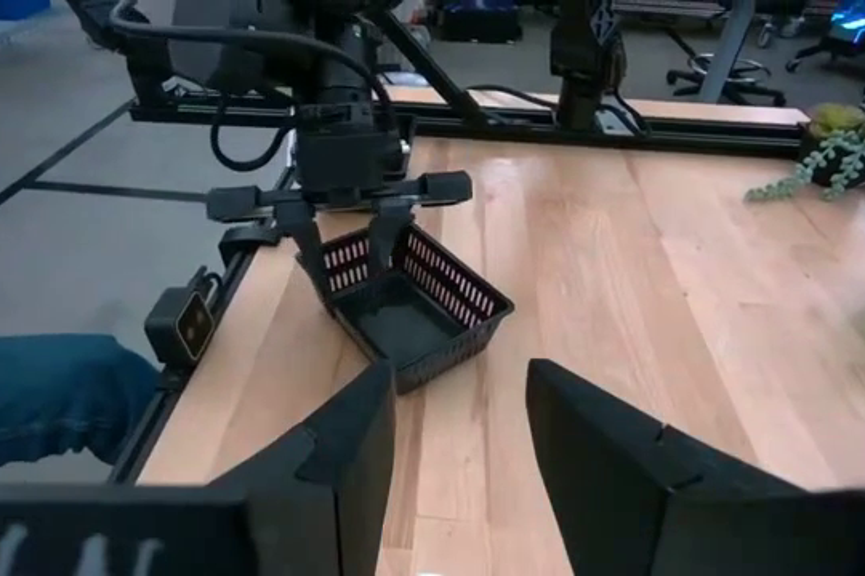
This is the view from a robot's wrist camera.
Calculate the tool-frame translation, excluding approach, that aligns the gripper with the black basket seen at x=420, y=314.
0.3 cm to the left; 12.5 cm down
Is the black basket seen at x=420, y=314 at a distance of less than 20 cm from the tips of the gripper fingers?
No
